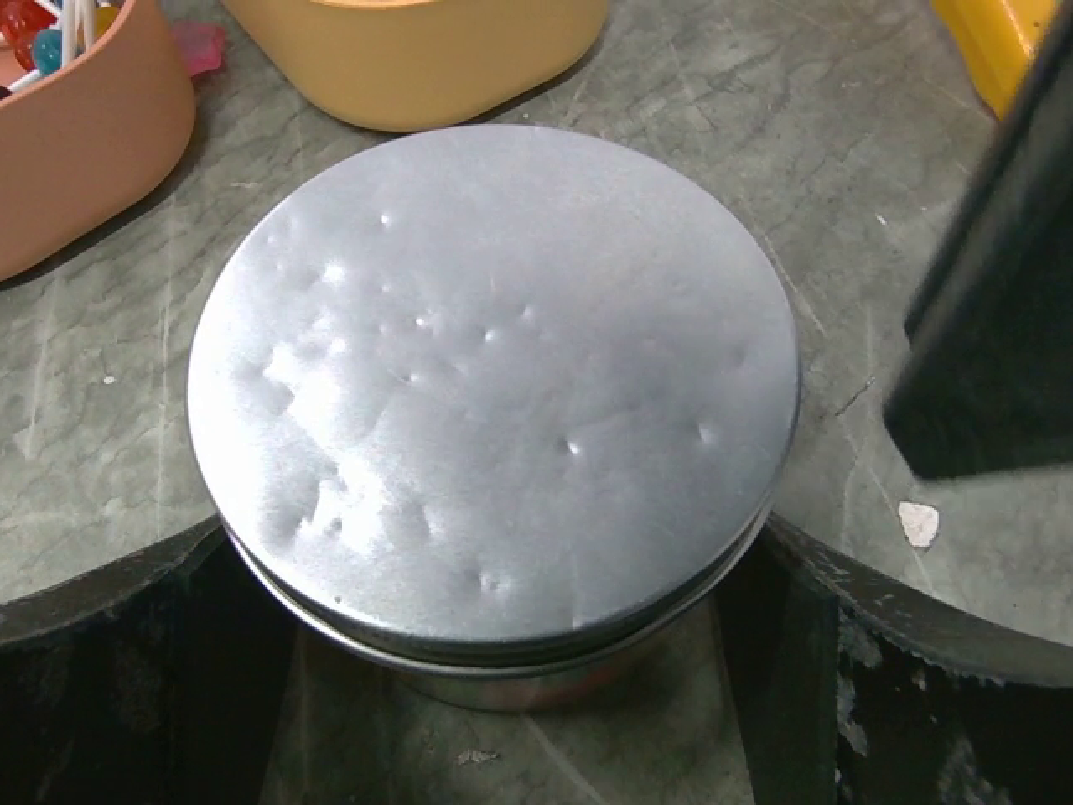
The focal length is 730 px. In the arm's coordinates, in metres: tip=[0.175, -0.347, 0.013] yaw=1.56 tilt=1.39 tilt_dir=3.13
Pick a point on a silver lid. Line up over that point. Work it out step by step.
Silver lid: pixel (495, 381)
Going straight down, the gripper lands at: (515, 492)
Offset right in the image ≈ -0.003 m
Offset up in the image ≈ -0.009 m (measured in the arm's xy plane; from this camera angle, the point appears above the landing spot)
Image right, in the arm's axes = (cos(yaw), sin(yaw)) = (cos(1.56), sin(1.56)) = (0.011, 1.000)
Image up, in the arm's axes = (-sin(yaw), cos(yaw)) = (-1.000, 0.011)
Move = offset right × image right + offset up × image up = -0.003 × (0.011, 1.000) + (-0.009) × (-1.000, 0.011) = (0.009, -0.003) m
Goal = tip + move = (0.175, -0.347) + (0.009, -0.003) = (0.184, -0.350) m
Distance to move = √(0.009² + (-0.003)²) = 0.009 m
Already lined up (within 0.02 m)? 0.009 < 0.02, so yes
